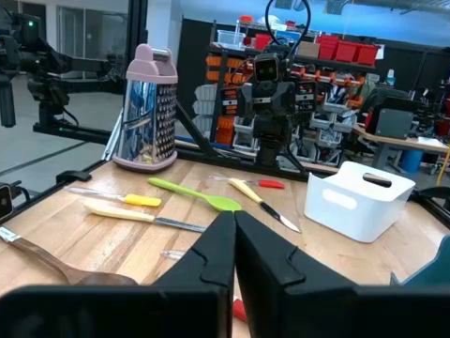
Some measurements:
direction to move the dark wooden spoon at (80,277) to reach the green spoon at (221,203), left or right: right
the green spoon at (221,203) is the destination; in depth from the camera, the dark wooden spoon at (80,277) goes farther
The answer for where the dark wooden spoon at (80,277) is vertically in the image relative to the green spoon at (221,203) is down.
